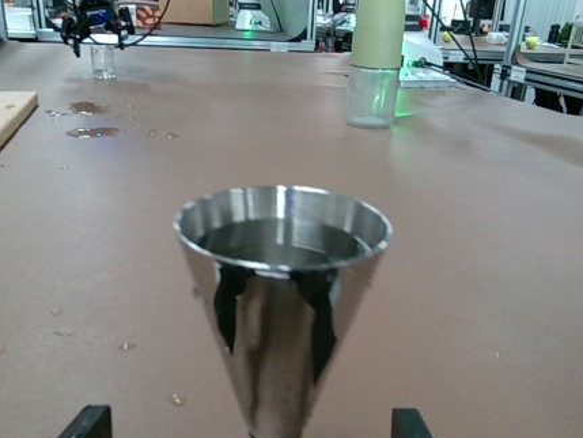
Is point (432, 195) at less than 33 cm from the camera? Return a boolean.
false
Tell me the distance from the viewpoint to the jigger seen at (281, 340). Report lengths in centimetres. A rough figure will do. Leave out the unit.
11
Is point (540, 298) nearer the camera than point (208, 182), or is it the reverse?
point (540, 298)
